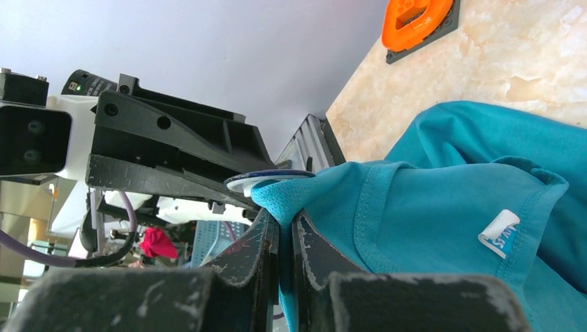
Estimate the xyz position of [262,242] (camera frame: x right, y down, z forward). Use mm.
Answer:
(-10, 23, 92)

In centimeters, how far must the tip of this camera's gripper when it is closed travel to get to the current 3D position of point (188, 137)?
7.2

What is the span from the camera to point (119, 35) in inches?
22.19

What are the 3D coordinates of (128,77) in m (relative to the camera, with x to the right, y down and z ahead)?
(-0.109, -0.060, 0.195)

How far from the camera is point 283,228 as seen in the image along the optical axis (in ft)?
0.384

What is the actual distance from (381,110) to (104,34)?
531 millimetres

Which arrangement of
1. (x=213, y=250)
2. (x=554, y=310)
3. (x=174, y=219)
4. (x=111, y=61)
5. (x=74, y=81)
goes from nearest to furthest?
1. (x=554, y=310)
2. (x=74, y=81)
3. (x=174, y=219)
4. (x=111, y=61)
5. (x=213, y=250)

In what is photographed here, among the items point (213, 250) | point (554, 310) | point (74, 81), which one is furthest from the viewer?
point (213, 250)

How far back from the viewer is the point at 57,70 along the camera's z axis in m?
0.587

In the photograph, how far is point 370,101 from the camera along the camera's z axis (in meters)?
0.545

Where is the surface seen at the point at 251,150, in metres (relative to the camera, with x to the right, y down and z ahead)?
(-0.029, -0.012, 0.205)

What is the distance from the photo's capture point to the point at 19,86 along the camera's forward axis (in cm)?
17.0

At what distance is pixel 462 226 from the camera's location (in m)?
0.185

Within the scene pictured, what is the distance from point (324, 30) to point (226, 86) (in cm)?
24.3

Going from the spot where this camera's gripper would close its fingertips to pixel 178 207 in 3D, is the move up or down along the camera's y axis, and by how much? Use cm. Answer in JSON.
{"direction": "down", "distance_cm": 4.8}

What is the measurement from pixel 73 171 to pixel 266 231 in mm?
159

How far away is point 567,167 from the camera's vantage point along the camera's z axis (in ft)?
0.803

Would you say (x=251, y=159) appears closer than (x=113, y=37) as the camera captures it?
Yes

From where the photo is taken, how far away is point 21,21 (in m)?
0.523

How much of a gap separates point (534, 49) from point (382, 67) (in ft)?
0.839

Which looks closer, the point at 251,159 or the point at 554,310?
the point at 251,159

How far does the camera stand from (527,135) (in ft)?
0.914

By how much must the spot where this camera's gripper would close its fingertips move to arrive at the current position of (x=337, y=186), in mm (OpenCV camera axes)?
(26, -11, 4)

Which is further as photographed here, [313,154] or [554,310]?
[313,154]

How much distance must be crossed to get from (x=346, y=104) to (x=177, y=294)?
2.013 ft

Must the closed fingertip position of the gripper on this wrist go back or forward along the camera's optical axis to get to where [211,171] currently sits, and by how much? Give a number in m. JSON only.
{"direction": "forward", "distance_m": 0.038}

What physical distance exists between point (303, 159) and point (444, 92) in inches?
13.75
